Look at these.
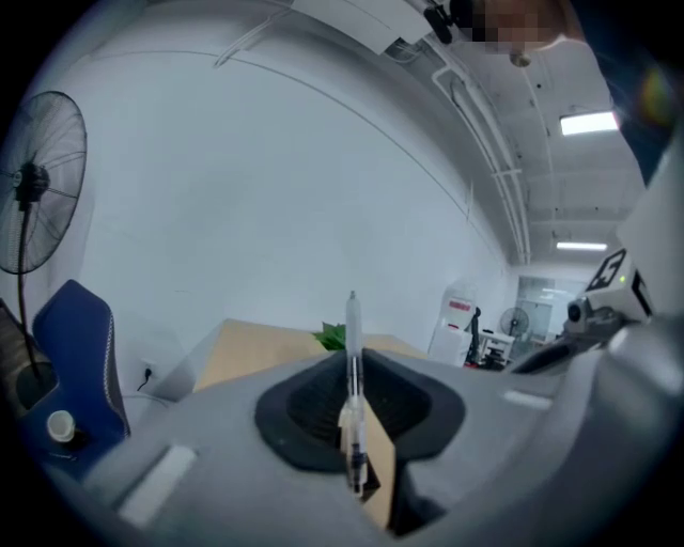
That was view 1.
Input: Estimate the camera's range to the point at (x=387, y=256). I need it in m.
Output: 1.049 metres.
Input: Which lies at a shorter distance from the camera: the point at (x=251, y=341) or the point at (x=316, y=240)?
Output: The point at (x=251, y=341).
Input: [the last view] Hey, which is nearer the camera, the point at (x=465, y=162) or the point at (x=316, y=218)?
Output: The point at (x=316, y=218).
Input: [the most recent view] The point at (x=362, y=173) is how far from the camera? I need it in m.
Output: 0.914 metres.
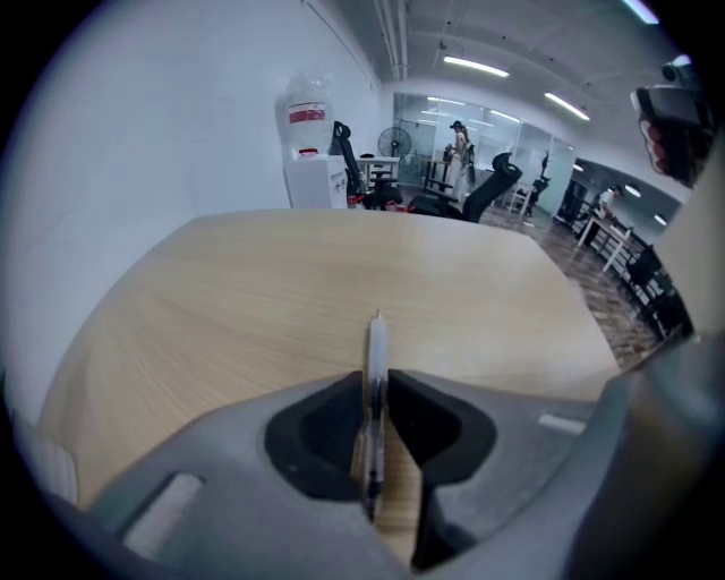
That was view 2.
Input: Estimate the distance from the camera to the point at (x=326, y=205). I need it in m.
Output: 0.985 metres.
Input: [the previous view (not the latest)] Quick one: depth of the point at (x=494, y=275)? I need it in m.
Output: 2.545 metres.
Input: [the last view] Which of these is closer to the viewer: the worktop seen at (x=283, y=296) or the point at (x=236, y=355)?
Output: The point at (x=236, y=355).
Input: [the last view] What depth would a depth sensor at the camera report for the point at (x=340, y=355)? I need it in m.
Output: 0.132 metres.
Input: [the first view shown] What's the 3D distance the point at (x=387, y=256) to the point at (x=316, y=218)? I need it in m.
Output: 0.517 metres.
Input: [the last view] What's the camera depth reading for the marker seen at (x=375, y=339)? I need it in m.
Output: 0.132 metres.
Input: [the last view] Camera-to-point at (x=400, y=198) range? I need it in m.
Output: 1.614 metres.
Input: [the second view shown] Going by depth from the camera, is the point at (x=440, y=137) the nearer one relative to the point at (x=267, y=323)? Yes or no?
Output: No.
